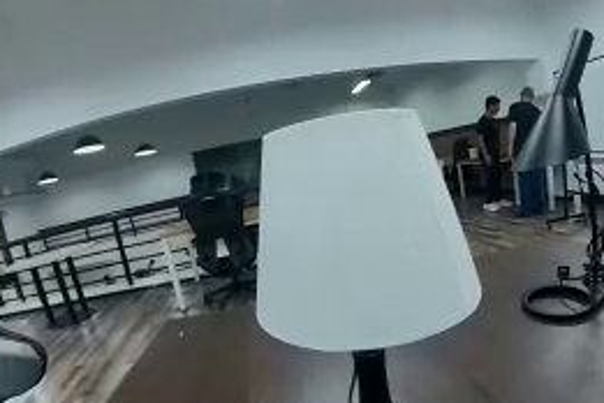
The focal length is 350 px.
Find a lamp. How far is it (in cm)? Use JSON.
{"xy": [366, 225], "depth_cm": 24.9}
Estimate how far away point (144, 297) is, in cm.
364.6
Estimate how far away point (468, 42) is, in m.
3.66
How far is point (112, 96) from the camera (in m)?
3.32
